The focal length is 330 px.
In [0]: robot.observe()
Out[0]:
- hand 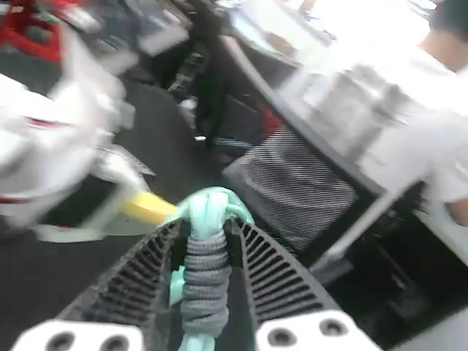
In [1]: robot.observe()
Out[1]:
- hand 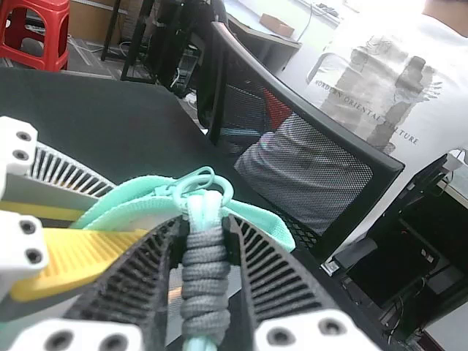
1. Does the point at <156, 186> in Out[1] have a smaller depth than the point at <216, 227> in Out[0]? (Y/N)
N
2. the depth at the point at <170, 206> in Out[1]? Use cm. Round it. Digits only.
14
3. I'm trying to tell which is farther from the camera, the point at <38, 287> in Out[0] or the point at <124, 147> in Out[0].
point at <124, 147> in Out[0]
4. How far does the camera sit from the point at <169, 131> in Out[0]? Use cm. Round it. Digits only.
66
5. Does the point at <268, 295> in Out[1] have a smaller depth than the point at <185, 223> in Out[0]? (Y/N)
Y
